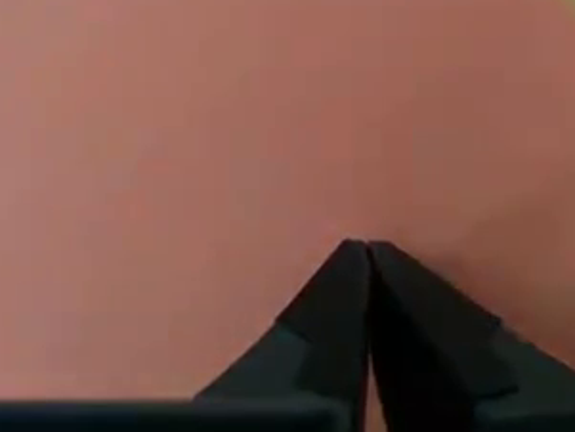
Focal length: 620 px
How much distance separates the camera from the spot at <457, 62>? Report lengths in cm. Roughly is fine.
11 centimeters
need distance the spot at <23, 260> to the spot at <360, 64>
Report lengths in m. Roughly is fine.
0.08 meters
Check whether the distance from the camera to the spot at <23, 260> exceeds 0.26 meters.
no
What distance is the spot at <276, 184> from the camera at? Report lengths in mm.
118 millimeters
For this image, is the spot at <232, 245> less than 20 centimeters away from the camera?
yes
